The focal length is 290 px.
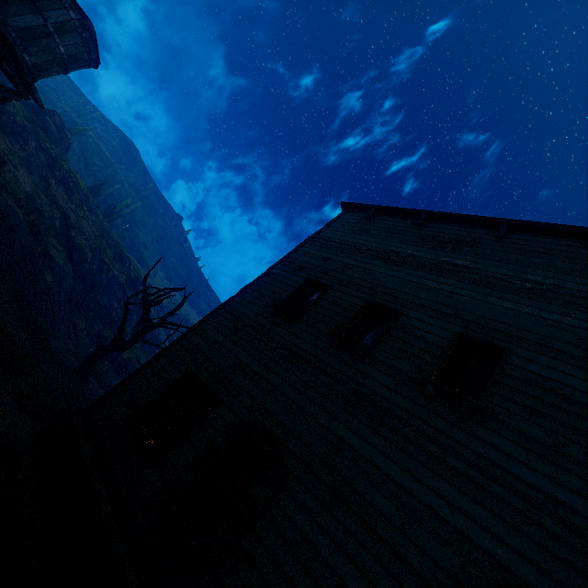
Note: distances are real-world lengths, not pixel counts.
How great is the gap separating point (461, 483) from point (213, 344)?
5.54m

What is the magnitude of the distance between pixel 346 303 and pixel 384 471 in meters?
3.71

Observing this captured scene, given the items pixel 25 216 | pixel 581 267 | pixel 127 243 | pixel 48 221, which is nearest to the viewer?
pixel 581 267

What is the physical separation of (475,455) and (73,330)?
72.4ft

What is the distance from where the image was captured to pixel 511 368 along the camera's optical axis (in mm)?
4840

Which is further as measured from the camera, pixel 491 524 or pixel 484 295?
pixel 484 295

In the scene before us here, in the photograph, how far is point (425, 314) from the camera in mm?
6195

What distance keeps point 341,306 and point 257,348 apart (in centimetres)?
222

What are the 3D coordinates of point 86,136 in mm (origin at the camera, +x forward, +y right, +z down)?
(53531, -37723, -28689)

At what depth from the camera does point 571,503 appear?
3441mm

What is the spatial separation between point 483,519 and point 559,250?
6013 mm

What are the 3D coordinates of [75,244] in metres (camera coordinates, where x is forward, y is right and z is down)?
(21.45, -15.92, -3.59)

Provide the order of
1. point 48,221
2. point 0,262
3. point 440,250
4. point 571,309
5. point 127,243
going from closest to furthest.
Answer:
point 571,309
point 440,250
point 0,262
point 48,221
point 127,243

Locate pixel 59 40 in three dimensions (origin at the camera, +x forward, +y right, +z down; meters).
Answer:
(10.85, -8.66, -9.34)

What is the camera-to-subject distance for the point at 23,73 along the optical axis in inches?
424

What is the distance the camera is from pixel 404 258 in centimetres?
782

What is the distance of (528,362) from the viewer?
485 centimetres

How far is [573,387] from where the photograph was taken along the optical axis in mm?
4375

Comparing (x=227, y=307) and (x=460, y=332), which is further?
(x=227, y=307)

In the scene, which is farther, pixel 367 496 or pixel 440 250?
pixel 440 250

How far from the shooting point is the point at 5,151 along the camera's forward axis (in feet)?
60.8

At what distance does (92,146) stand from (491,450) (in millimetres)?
69284

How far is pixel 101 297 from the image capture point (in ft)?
76.5
